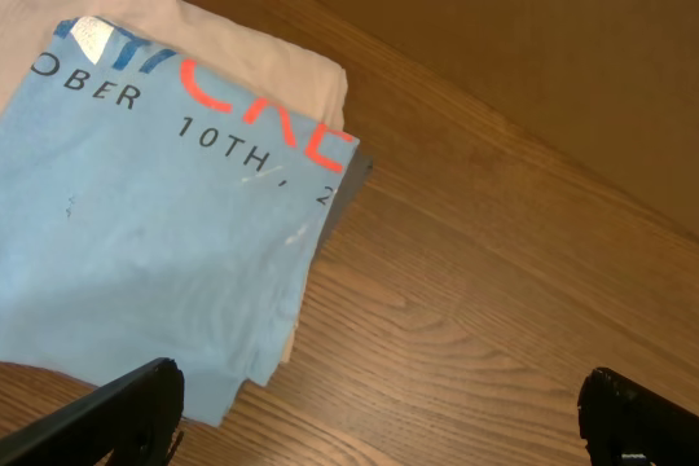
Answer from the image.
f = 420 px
sideways alignment to the blue fabric at pixel (143, 240): Left by 153 millimeters
gripper advance to level with the blue fabric at pixel (143, 240): 166 millimeters
